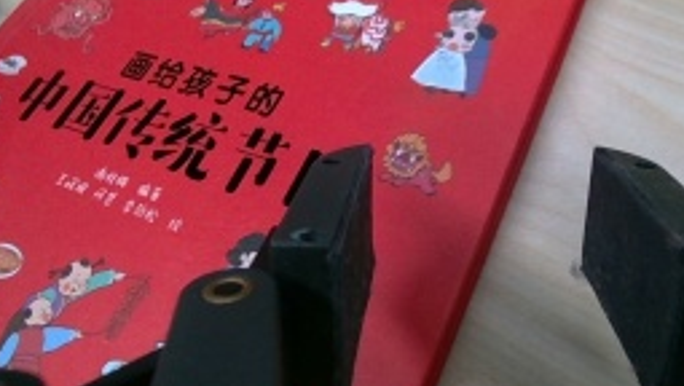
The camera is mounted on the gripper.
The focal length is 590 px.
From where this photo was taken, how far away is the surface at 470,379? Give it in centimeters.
11.7 cm.
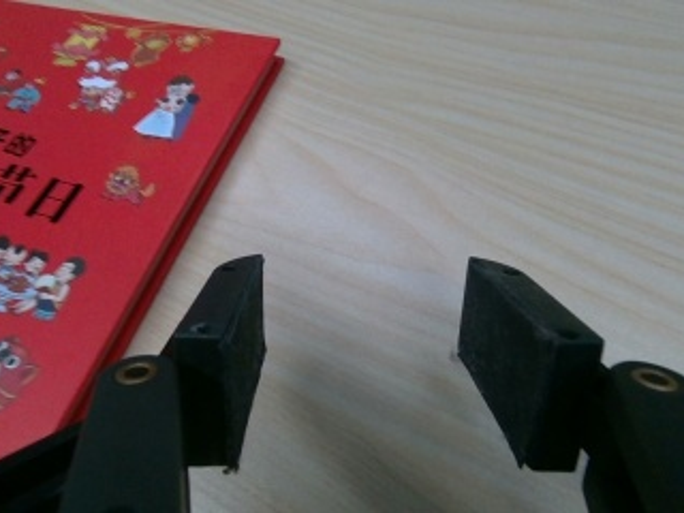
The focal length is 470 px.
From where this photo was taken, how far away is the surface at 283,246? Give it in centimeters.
14.0 cm.
